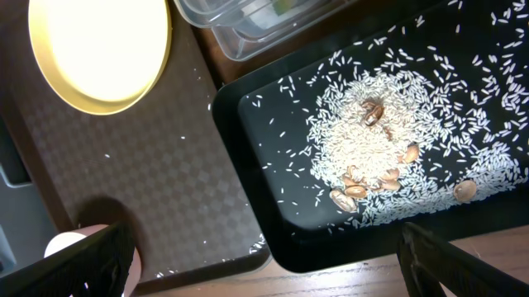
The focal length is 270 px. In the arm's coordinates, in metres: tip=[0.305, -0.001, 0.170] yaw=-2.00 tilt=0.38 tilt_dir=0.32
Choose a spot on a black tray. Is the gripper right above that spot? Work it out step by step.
Black tray: pixel (309, 251)
Going straight down, the gripper lands at: (310, 156)
Offset right in the image ~ 0.002 m
Offset up in the image ~ -0.097 m
Image right, in the arm's axes = (cos(yaw), sin(yaw)) = (cos(-2.00), sin(-2.00)) = (-0.416, -0.909)
Image up, in the arm's axes = (-sin(yaw), cos(yaw)) = (0.909, -0.416)
Move = offset right * image right + offset up * image up = 0.002 * (-0.416, -0.909) + (-0.097) * (0.909, -0.416) = (-0.089, 0.039) m
New position = tip + move = (0.305, -0.001) + (-0.089, 0.039) = (0.216, 0.038) m
Distance to move = sqrt((-0.089)**2 + 0.039**2) = 0.097 m
Lined up (within 0.02 m)? 0.097 >= 0.02, so no
